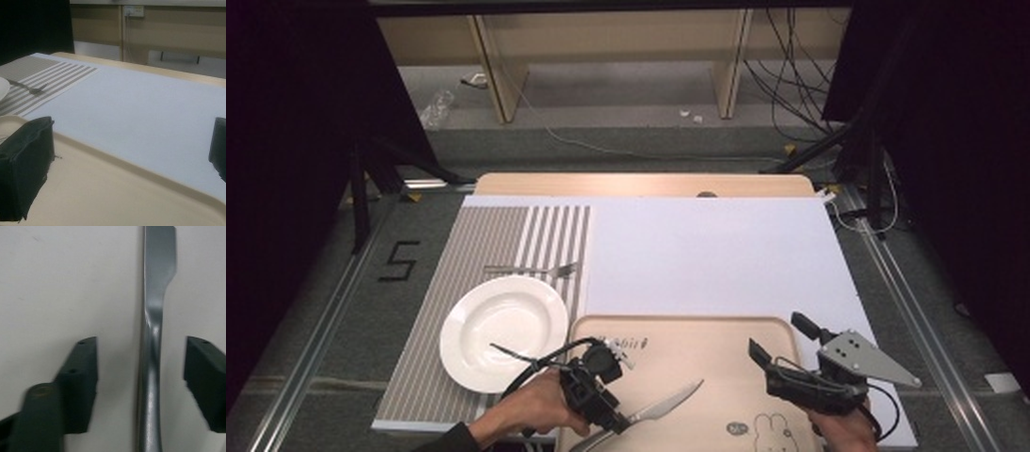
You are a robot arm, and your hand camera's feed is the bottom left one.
Going straight from the knife at column 157, row 294 to the spot at pixel column 113, row 276 covers 28 mm.
The spot at pixel column 113, row 276 appears at a camera distance of 116 mm.
Relative to the camera, the knife at column 157, row 294 sits at a depth of 123 mm.
The nearer to the camera, of the spot at pixel column 23, row 236 and the spot at pixel column 209, row 319, is the spot at pixel column 23, row 236.
The camera sees the spot at pixel column 195, row 273 at a depth of 131 mm.
The camera's distance to the spot at pixel column 140, row 395 comes out to 121 mm.
